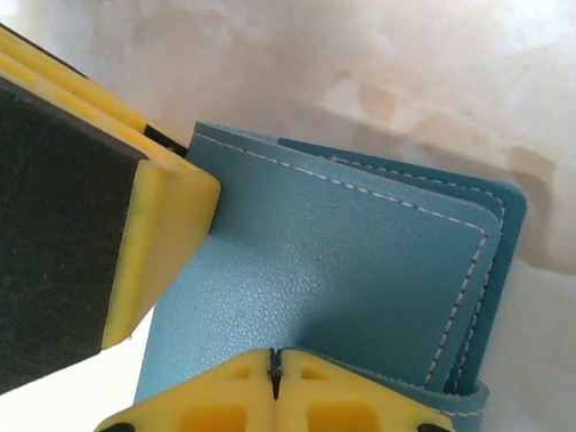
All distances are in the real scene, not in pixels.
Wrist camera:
<question>Checking: how far is the point at <134, 148> from the point at <143, 82>? Tell me briefly.</question>
<answer>Roughly 0.075 metres.</answer>
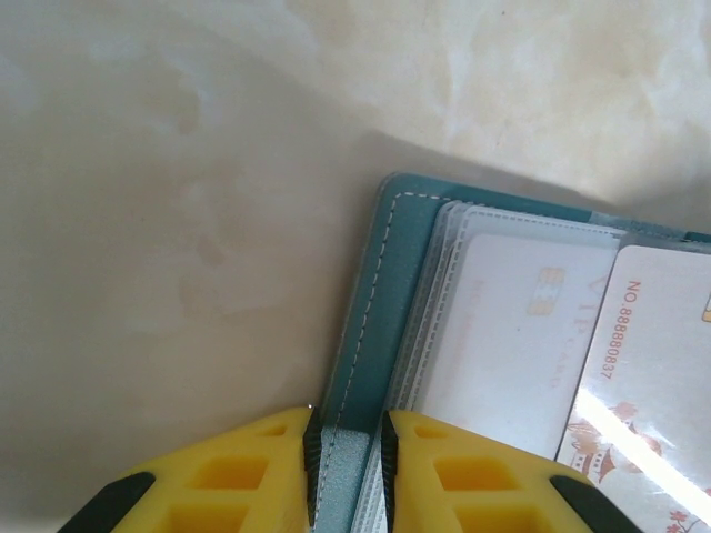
<question>Checking: how far is the point at <504, 267> from the point at <166, 362>? Tell me briefly.</question>
<answer>Roughly 0.069 metres.</answer>
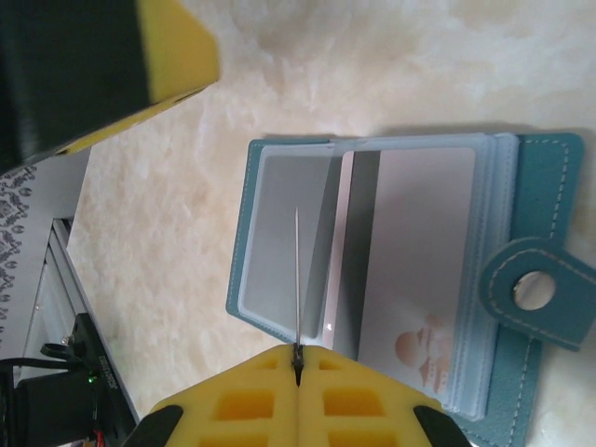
<question>Checking: how far is the point at <386, 40> from the point at <319, 392>? Tell me briefly.</question>
<answer>Roughly 0.155 metres.</answer>
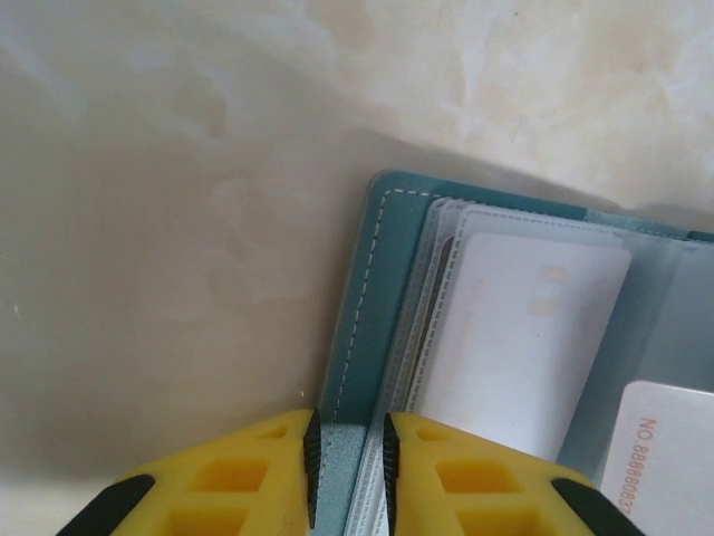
<question>Checking: how far is the point at <205, 105> from the point at <376, 391>? Tell me briefly.</question>
<answer>Roughly 0.064 metres.</answer>
